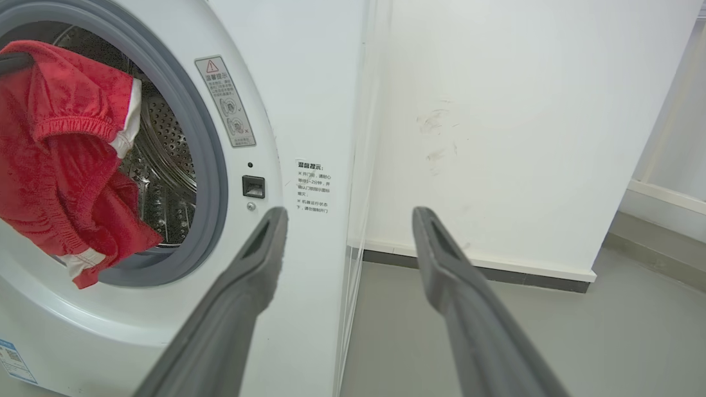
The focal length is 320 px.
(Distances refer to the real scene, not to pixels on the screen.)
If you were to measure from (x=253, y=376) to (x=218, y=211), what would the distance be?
0.754 ft

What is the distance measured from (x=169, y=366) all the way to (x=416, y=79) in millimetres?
853

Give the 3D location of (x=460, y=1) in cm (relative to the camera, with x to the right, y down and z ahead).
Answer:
(25.0, -45.9, 73.3)

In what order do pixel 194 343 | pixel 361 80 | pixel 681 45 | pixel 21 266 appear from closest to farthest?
pixel 194 343, pixel 361 80, pixel 21 266, pixel 681 45

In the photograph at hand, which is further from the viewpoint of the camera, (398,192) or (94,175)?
(398,192)

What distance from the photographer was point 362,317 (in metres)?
0.81

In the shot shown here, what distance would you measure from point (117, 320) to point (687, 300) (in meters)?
1.49

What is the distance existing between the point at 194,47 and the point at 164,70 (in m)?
0.04

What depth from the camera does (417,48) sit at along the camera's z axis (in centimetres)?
78.7

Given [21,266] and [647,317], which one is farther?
[647,317]

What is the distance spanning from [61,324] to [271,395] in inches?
12.64

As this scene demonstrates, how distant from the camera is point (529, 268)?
3.068 feet

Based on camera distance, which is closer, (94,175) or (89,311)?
(94,175)

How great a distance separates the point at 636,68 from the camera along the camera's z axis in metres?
0.73

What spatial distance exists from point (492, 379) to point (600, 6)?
0.94 meters

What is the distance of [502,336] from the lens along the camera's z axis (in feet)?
0.22

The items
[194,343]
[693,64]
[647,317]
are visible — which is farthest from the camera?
[693,64]

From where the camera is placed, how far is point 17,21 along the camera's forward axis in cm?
28.0

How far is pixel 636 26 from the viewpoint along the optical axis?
693 millimetres

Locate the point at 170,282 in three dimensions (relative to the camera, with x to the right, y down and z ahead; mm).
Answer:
(-230, 106, 389)

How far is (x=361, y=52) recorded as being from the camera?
23.7cm

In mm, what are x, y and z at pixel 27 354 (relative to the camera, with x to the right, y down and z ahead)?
(-544, 261, 483)

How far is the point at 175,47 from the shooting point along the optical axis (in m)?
0.27
